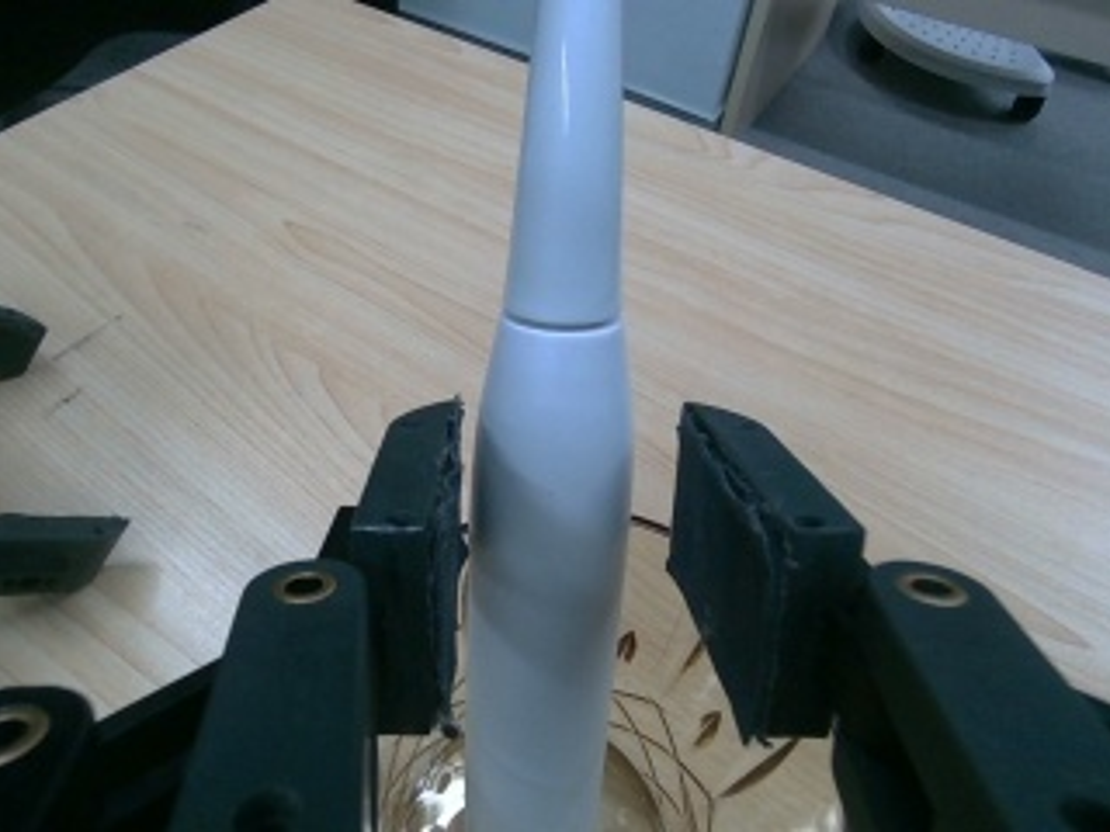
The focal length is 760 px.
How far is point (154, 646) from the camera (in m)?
0.213
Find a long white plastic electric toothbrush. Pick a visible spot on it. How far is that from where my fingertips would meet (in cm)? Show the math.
Where the fingertips would meet: pixel (564, 459), depth ≈ 11.2 cm
Long white plastic electric toothbrush: pixel (553, 435), depth ≈ 8.7 cm
Forward = object depth - fingertip depth = 8.7 - 11.2 = -2.5 cm
Right of the fingertips ≈ -0.3 cm
Down from the fingertips ≈ -0.4 cm
Distance = √(forward² + right² + down²) = √((-2.5)² + (-0.3)² + (-0.4)²) = 2.5 cm
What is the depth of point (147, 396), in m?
0.270
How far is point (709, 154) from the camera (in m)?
0.374
